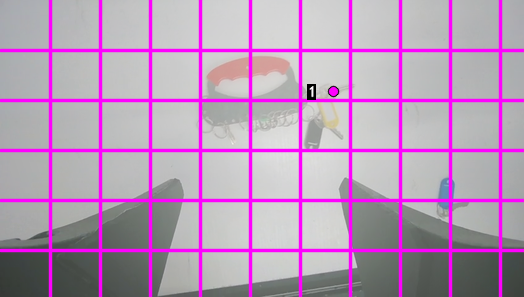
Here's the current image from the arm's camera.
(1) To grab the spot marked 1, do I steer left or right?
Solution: right
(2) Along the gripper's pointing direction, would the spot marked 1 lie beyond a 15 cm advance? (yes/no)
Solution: yes
